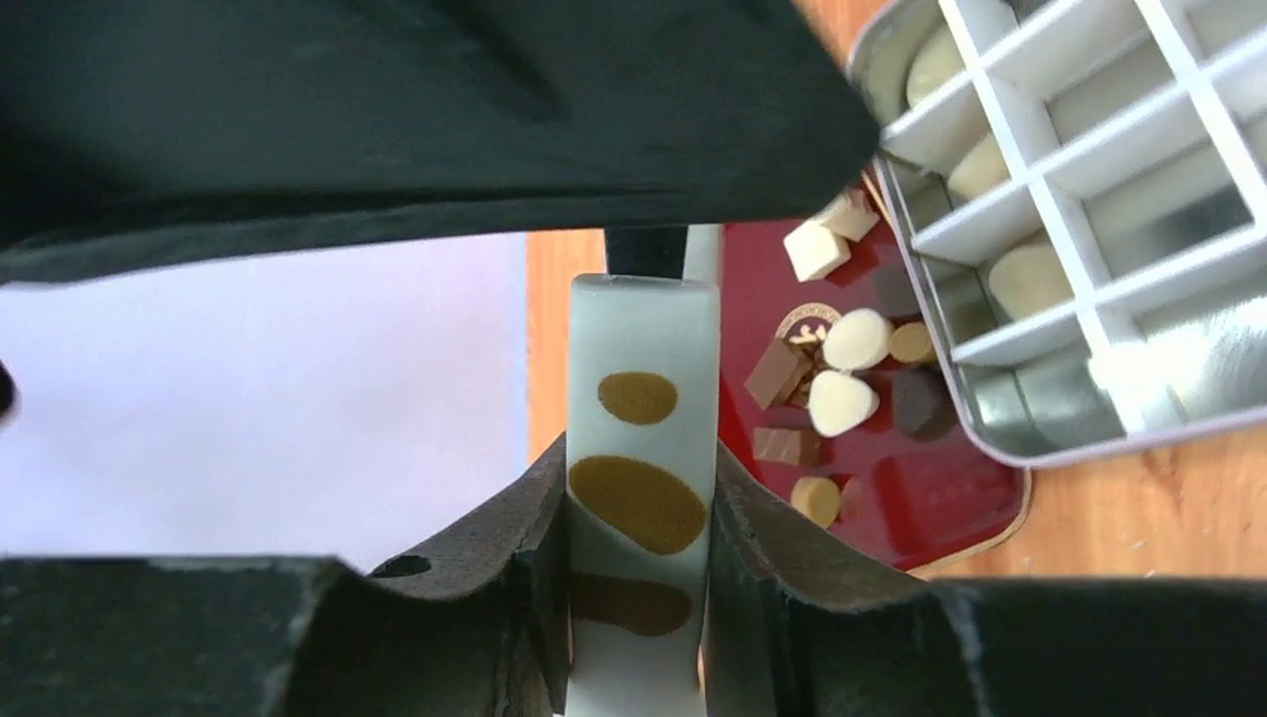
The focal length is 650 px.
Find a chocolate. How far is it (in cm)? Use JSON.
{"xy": [789, 447], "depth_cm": 33.3}
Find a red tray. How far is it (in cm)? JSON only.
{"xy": [934, 504], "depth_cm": 28.1}
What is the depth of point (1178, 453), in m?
0.216
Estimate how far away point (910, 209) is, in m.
0.255
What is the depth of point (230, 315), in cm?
49.9
